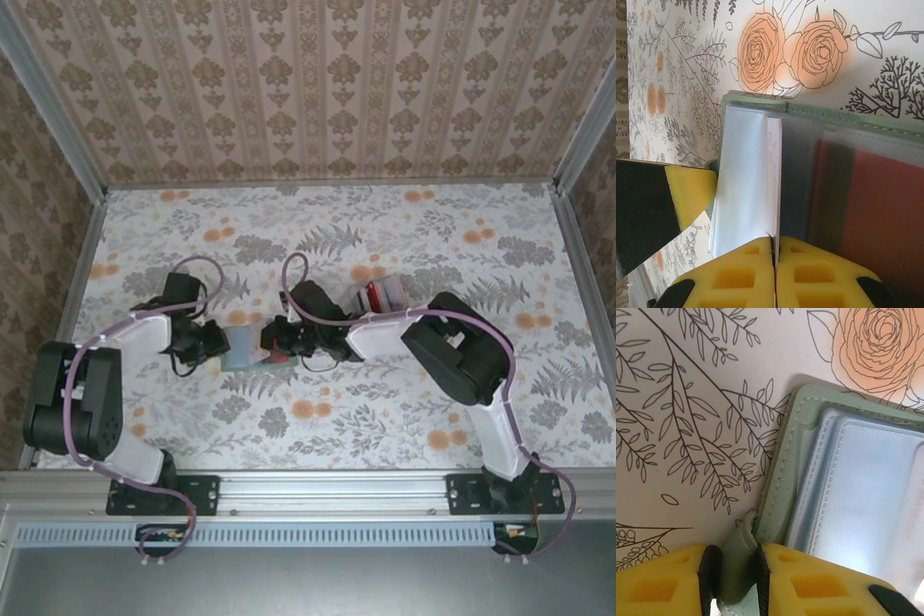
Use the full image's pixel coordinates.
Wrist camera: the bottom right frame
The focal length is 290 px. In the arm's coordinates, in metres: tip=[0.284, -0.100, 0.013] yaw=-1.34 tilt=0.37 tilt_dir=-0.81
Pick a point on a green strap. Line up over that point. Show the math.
Green strap: pixel (740, 564)
Going straight down, the gripper lands at: (734, 556)
Error right in the picture: about 0.001 m
Error up in the picture: about 0.000 m
Picture right, in the arm's axes = (cos(yaw), sin(yaw)) = (cos(-1.34), sin(-1.34)) = (0.229, -0.973)
Picture up, in the arm's axes = (-sin(yaw), cos(yaw)) = (0.973, 0.229)
Move = error right * picture right + error up * picture up = 0.001 * (0.229, -0.973) + 0.000 * (0.973, 0.229) = (0.000, -0.001) m
Goal = tip + move = (0.284, -0.100) + (0.000, -0.001) = (0.284, -0.101) m
Length of the move = sqrt(0.000^2 + (-0.001)^2) = 0.001 m
Lined up before moving (within 0.02 m)? 0.001 < 0.02, so yes
